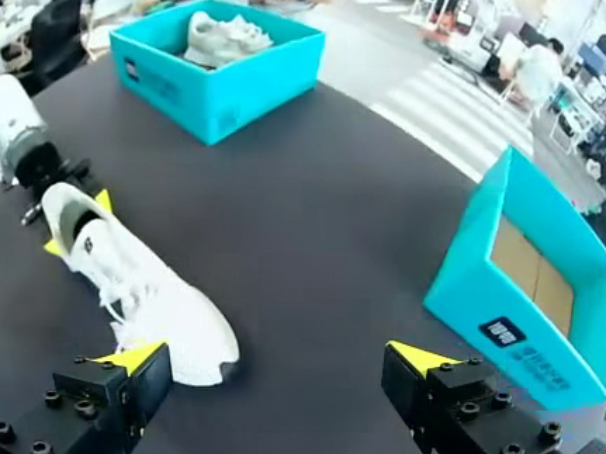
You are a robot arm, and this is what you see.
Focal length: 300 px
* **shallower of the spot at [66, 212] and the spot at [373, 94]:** The spot at [66, 212].
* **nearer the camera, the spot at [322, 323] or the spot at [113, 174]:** The spot at [322, 323].
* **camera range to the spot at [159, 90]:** 45.3 centimeters.
